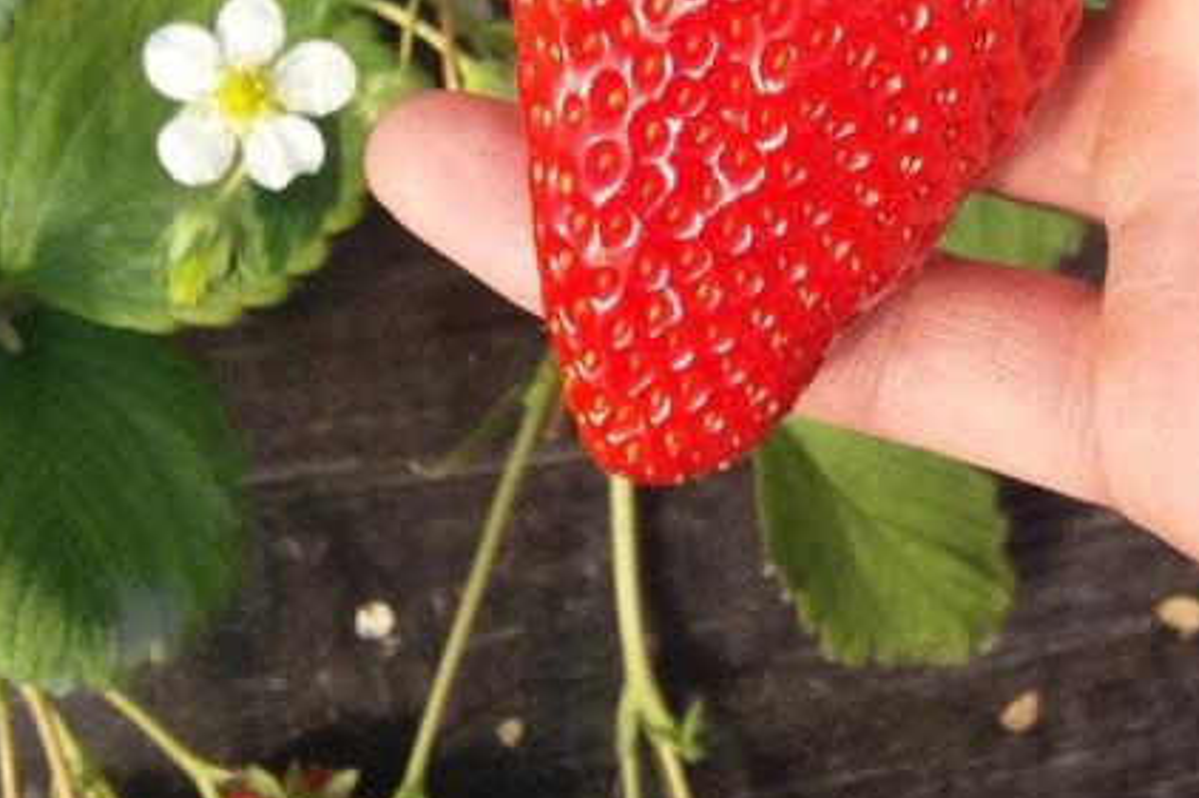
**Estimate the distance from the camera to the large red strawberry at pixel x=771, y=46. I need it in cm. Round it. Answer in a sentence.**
It's 32 cm away.

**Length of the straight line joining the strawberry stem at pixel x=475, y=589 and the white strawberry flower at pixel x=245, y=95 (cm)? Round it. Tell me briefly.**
About 7 cm apart.

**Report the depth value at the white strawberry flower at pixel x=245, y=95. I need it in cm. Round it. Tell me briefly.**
About 39 cm from the camera.

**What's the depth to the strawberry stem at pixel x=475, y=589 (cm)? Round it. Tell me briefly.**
Approximately 41 cm.

